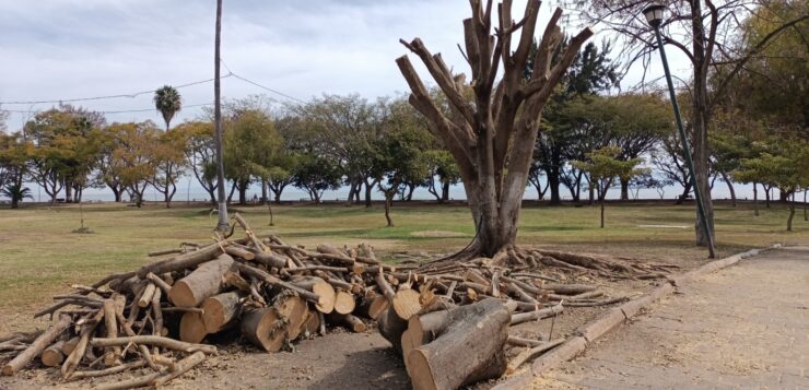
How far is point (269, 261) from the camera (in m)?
6.375
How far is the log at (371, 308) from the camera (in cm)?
669.1
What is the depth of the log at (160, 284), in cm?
576.2
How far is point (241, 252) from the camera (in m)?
6.285
